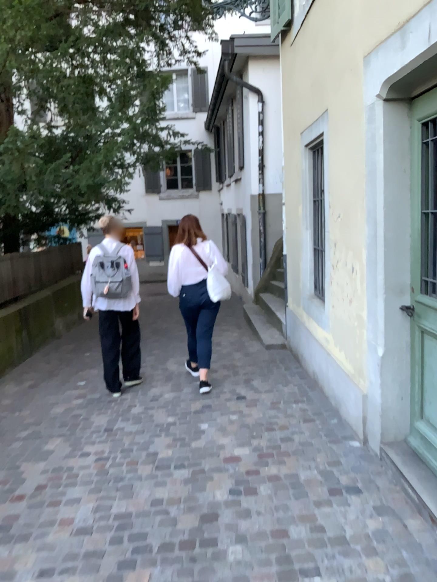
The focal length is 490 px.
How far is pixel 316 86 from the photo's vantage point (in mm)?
3877

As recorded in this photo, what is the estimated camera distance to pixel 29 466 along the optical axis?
3363 mm

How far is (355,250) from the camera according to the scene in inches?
126

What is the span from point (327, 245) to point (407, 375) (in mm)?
1395

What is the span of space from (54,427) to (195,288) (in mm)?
1697

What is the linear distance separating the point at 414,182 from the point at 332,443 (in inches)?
69.0

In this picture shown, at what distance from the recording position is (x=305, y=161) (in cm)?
472

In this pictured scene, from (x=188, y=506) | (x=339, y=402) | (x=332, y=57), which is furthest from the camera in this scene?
(x=339, y=402)

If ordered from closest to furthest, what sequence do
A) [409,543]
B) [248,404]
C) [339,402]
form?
1. [409,543]
2. [339,402]
3. [248,404]

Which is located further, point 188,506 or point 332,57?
point 332,57

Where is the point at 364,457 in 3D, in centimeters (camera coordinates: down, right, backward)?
(107, 91, -302)

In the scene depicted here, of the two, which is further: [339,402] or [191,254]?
[191,254]

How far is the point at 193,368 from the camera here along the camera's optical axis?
4875mm

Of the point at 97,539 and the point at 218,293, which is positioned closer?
the point at 97,539

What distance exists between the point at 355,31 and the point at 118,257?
2.68 meters

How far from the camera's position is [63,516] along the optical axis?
269cm

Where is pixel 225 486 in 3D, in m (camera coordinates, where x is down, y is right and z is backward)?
(1.17, 0.05, -2.83)

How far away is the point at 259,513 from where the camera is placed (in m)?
2.53

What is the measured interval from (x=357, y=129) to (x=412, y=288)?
0.98m

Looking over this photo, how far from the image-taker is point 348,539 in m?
2.26

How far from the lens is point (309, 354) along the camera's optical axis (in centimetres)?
480

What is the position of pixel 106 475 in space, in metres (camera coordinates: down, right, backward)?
(1.22, -0.71, -3.11)

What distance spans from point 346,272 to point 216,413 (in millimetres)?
1563
